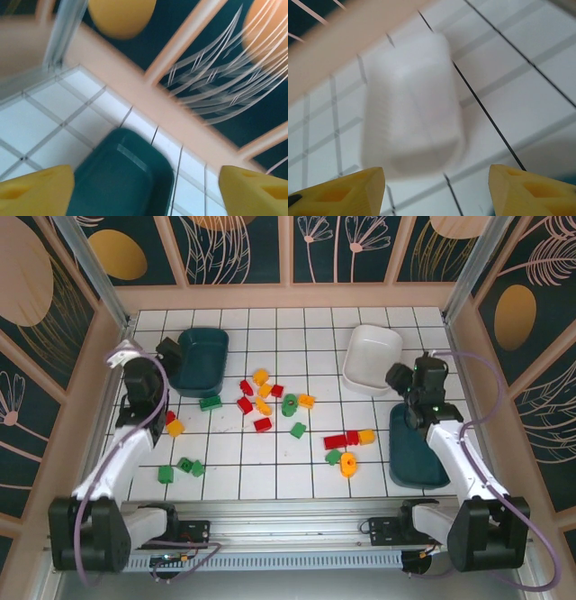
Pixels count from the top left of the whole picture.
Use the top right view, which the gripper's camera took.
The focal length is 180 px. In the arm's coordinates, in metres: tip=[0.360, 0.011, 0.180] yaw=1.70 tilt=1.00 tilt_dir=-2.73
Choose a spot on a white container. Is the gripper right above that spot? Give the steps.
White container: at (409, 112)
Going straight down, the gripper lands at: (488, 191)
Error right in the image ~ -0.124 m
Error up in the image ~ 0.139 m
Image right, in the arm's axes = (cos(yaw), sin(yaw)) = (cos(1.70), sin(1.70)) = (-0.129, 0.992)
Image up, in the arm's axes = (-sin(yaw), cos(yaw)) = (-0.992, -0.129)
Move = error right * image right + error up * image up = -0.124 * (-0.129, 0.992) + 0.139 * (-0.992, -0.129) = (-0.122, -0.141) m
Goal = tip + move = (0.360, 0.011) + (-0.122, -0.141) = (0.238, -0.130) m
Length of the move = sqrt((-0.122)**2 + (-0.141)**2) = 0.186 m
Lined up (within 0.02 m)? 0.186 >= 0.02, so no
